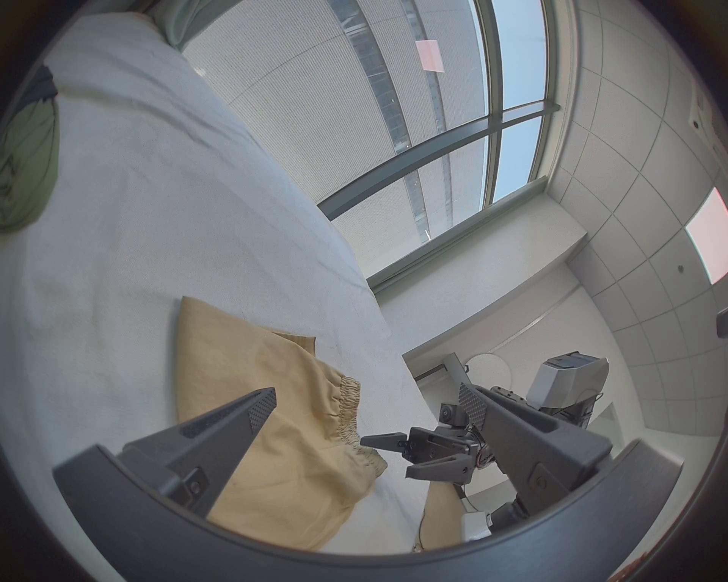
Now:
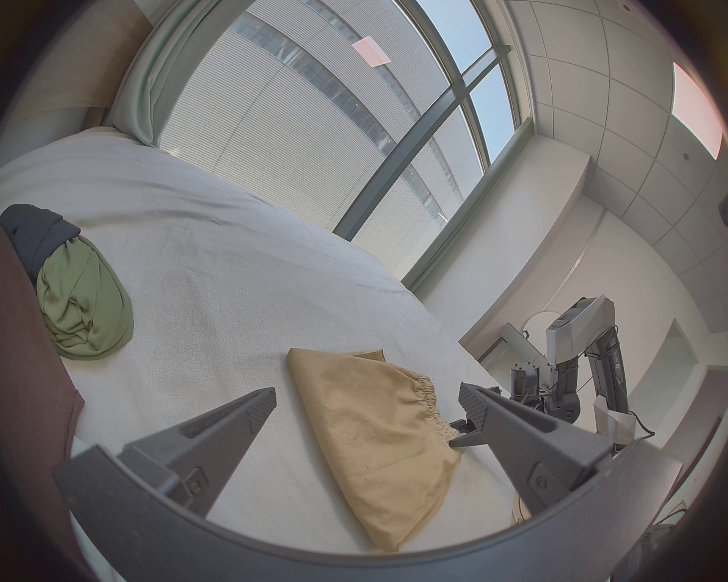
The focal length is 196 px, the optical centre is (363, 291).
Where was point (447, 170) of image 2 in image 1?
[449, 191]
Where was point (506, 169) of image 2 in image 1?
[504, 213]
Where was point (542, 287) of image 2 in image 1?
[495, 331]
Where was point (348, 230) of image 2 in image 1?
[332, 210]
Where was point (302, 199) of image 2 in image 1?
[298, 160]
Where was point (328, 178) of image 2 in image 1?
[333, 150]
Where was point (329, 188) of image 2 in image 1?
[329, 160]
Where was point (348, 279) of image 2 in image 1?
[311, 253]
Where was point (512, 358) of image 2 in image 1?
[447, 386]
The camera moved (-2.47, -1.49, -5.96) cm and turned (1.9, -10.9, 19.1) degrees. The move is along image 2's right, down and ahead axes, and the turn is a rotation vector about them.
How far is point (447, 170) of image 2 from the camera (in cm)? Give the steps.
Match in image 1: (449, 191)
Lens distortion: too large to triangulate
Depth ≈ 159.1 cm
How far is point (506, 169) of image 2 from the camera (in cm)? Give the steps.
Match in image 1: (504, 213)
Lens distortion: too large to triangulate
Depth ≈ 167.2 cm
